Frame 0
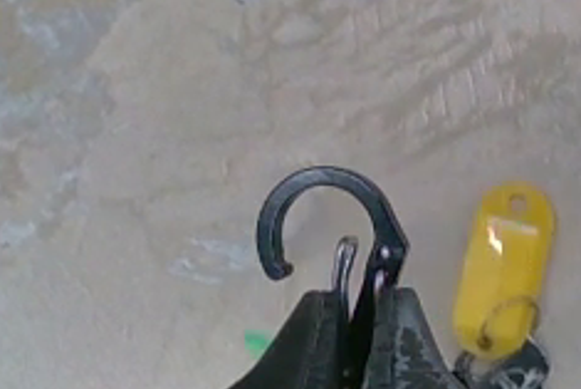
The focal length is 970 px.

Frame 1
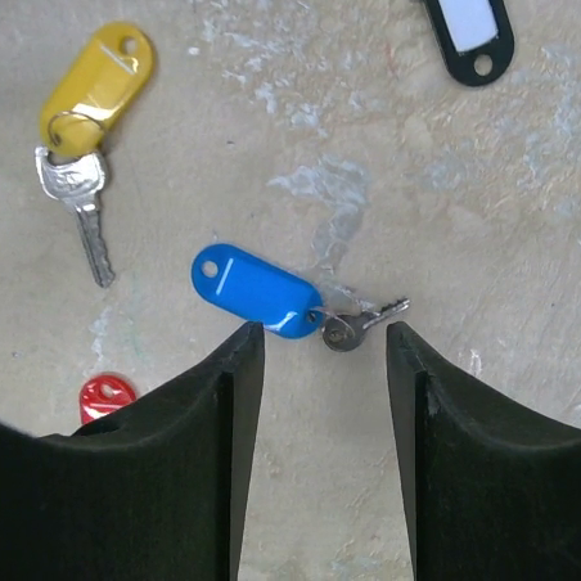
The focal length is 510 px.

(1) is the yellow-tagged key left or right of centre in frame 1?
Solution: Left.
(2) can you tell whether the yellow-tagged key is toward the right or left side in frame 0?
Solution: Right.
